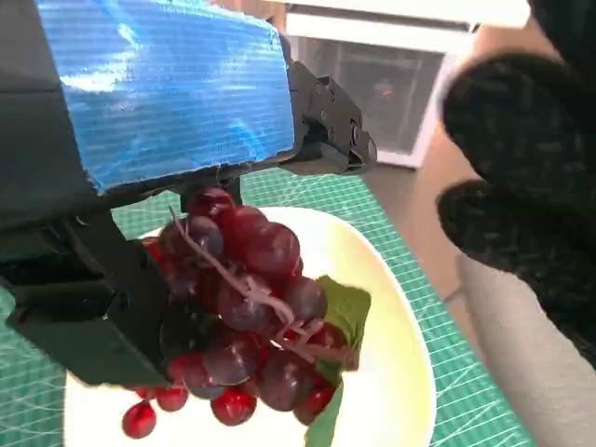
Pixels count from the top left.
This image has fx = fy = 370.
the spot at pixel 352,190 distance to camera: 44.0 cm.
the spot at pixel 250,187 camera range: 44.0 cm.
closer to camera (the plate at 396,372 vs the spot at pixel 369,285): The plate at 396,372.
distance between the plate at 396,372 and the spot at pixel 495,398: 9.2 cm.
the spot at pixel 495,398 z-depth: 28.1 cm.
